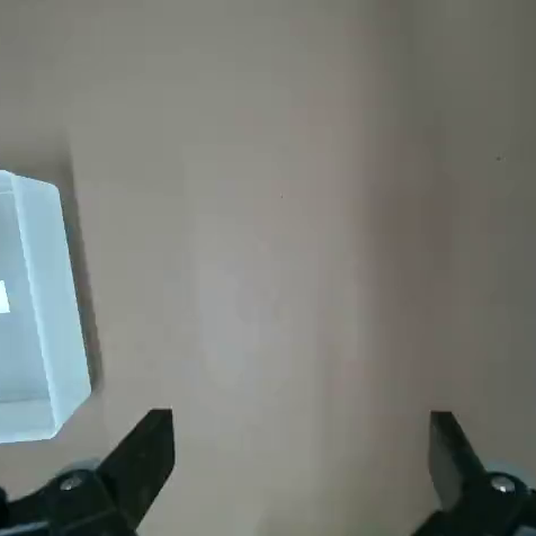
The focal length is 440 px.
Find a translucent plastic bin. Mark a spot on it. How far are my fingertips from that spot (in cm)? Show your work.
Where the fingertips would meet: at (304, 418), depth ≈ 15.6 cm
Translucent plastic bin: at (26, 365), depth ≈ 61.4 cm
Ahead = object depth − fingertip depth = 61.4 − 15.6 = 45.8 cm
Right of the fingertips ≈ -41.9 cm
Down from the fingertips ≈ 7.6 cm
Total distance = √(ahead² + right² + down²) = √(45.8² + (-41.9)² + 7.6²) = 62.5 cm
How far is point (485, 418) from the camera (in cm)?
64.9
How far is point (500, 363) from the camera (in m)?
0.64
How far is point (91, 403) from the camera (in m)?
0.63
